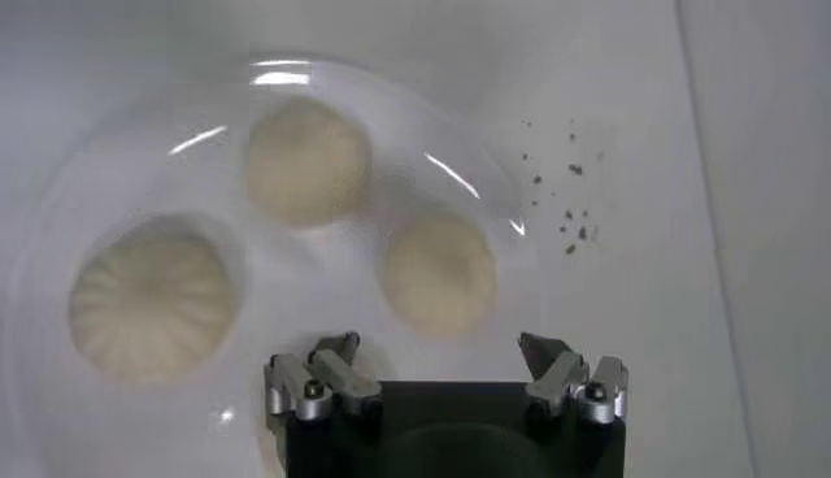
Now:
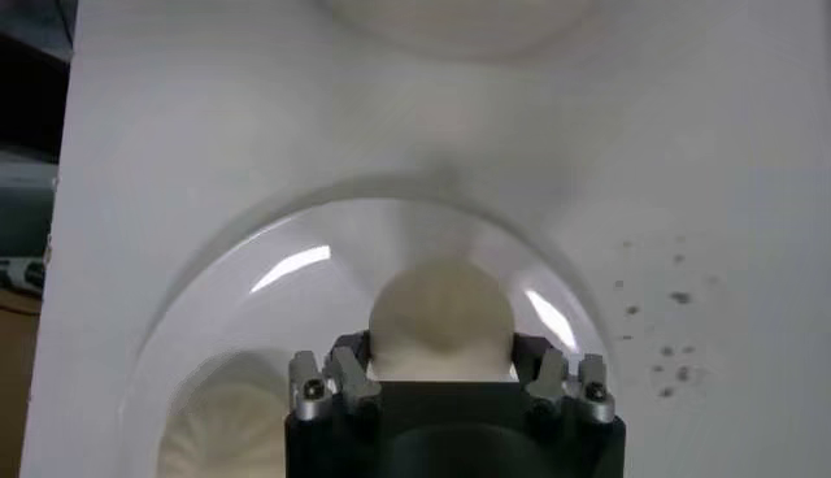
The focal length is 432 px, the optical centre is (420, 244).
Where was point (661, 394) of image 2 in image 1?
[566, 251]
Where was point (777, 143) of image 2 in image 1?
[642, 47]
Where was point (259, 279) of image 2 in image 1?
[177, 135]
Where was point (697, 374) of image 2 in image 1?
[594, 234]
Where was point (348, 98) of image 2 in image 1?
out of view
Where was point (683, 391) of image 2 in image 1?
[583, 248]
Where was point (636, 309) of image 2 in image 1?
[541, 179]
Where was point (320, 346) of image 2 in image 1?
[246, 207]
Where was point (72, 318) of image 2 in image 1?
out of view
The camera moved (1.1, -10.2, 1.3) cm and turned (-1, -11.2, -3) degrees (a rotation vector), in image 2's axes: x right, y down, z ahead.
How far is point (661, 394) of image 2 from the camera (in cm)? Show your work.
Same point in image 1: (566, 251)
Lens distortion: small
Corrected for the turn = (566, 251) rotated by (1, 11.2, 3) degrees = (668, 254)
Disparity in y = 254 − 394 = -140 px
Pixels from centre = 254 − 244 = 10 px
Depth = (focal length × move down − pixels from centre × move ahead) / disparity = (432 × (-10.2) − 10 × 1.3) / (-140) = (-4406.4 − 13) / (-140) = -4419.4 / (-140) = 31.6 cm
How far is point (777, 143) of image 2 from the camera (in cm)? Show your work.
Same point in image 1: (642, 47)
Lens distortion: small
Corrected for the turn = (642, 47) rotated by (1, 11.2, 3) degrees = (778, 26)
Disparity in y = 26 − 143 = -117 px
Pixels from centre = 26 − 244 = -218 px
Depth = (focal length × move down − pixels from centre × move ahead) / disparity = (432 × (-10.2) − (-218) × 1.3) / (-117) = (-4406.4 − (-283.4)) / (-117) = -4123 / (-117) = 35.2 cm
